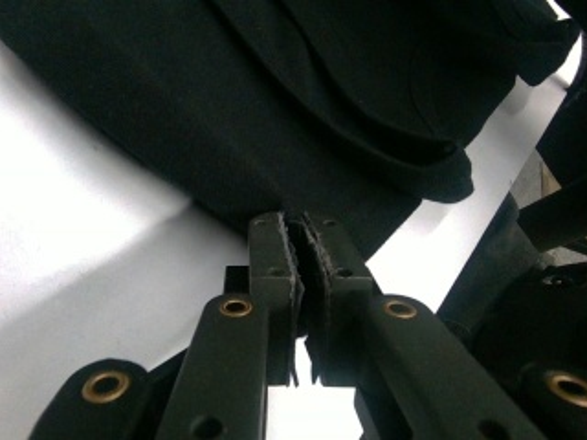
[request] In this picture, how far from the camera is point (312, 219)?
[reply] 105 mm.
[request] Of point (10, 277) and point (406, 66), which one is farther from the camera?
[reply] Point (406, 66).
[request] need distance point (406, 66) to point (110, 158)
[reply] 155 mm.
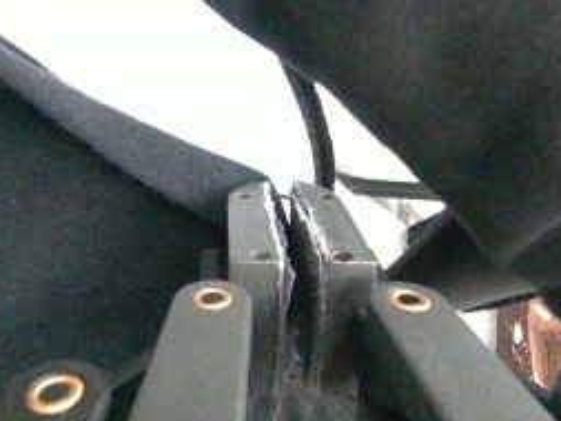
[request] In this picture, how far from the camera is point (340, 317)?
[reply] 83 mm.
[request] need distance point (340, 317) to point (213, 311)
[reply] 24 mm.
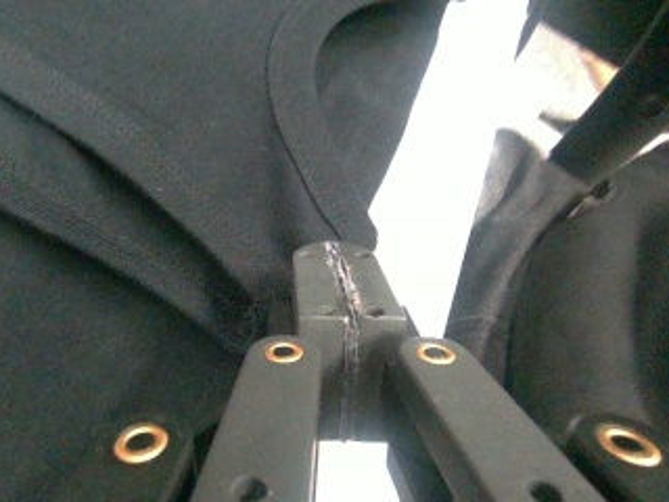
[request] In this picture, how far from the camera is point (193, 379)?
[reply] 118 mm.
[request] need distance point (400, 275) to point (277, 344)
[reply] 94 mm.
